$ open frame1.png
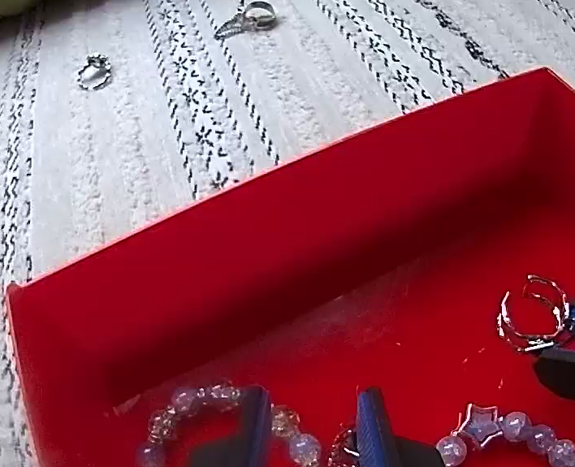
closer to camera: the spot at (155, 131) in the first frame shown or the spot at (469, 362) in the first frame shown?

The spot at (469, 362) in the first frame shown.

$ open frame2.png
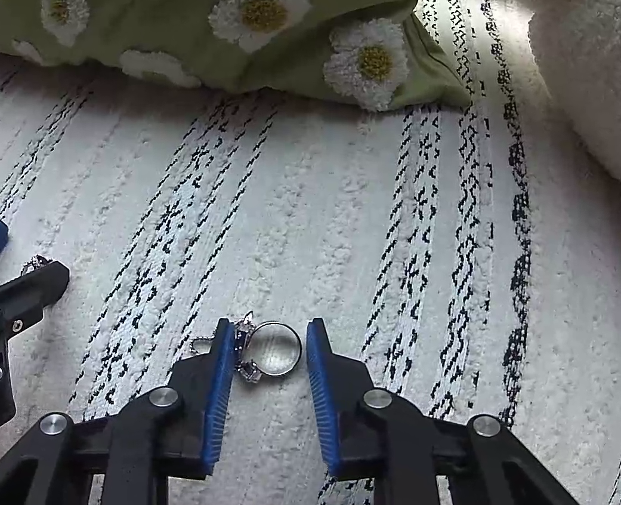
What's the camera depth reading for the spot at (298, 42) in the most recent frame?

Approx. 14.8 centimeters.

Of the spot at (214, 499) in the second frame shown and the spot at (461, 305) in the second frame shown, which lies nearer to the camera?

The spot at (214, 499) in the second frame shown.

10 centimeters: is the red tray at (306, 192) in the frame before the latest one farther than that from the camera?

Yep.

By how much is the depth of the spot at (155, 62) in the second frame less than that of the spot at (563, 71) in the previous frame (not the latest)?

9.4 centimeters.

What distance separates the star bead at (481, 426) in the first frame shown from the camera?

Approx. 13.9 centimeters.

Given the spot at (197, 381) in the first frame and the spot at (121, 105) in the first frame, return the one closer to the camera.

The spot at (197, 381) in the first frame.

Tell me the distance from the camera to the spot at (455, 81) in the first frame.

Approx. 24.3 centimeters.

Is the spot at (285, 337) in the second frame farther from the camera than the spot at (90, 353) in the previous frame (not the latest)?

Nope.

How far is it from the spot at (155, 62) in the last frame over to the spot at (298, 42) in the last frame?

Approx. 7.1 centimeters.

